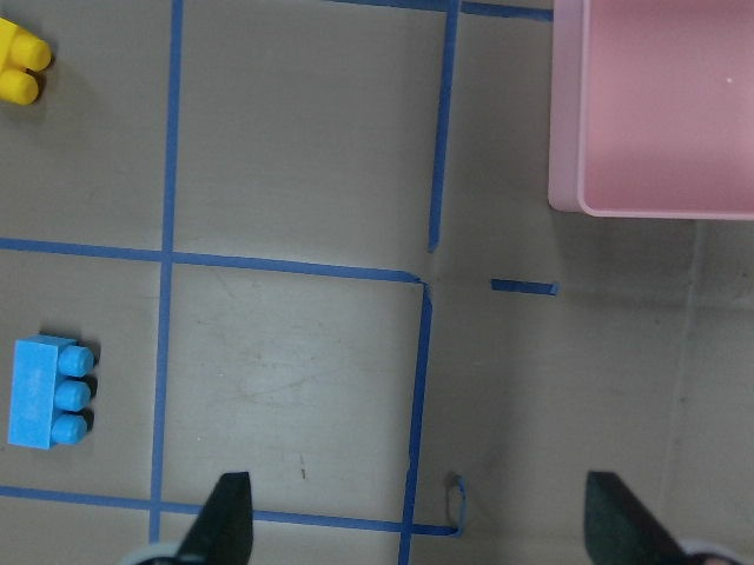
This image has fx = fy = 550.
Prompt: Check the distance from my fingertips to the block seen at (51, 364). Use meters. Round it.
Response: 0.44

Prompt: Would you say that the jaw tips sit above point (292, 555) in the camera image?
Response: yes

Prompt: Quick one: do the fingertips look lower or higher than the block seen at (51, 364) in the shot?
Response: lower

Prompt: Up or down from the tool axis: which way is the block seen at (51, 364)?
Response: down

